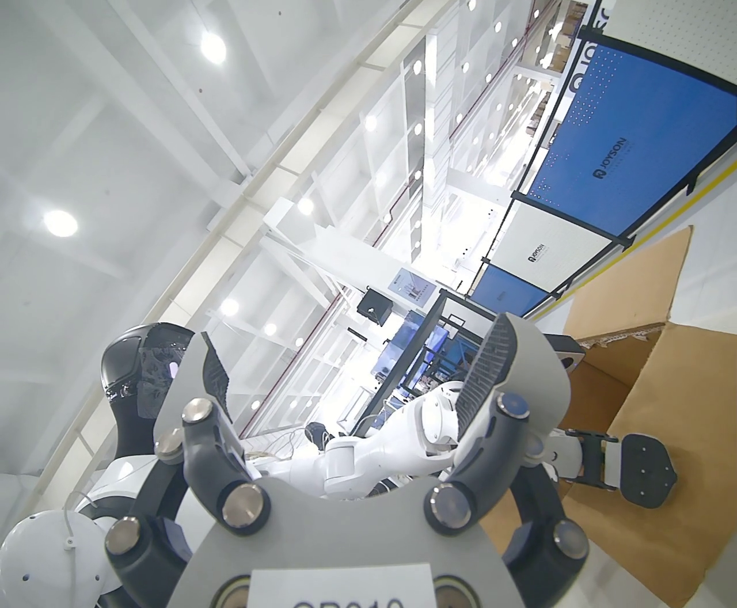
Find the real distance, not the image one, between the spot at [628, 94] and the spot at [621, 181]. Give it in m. About 0.66 m.
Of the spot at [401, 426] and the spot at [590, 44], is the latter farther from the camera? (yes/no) Yes.
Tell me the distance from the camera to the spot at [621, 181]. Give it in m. About 1.96 m.
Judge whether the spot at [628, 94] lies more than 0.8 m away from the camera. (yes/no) Yes.
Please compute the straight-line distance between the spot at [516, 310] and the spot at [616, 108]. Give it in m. About 3.00 m.
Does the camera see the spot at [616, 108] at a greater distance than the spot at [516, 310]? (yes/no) No.
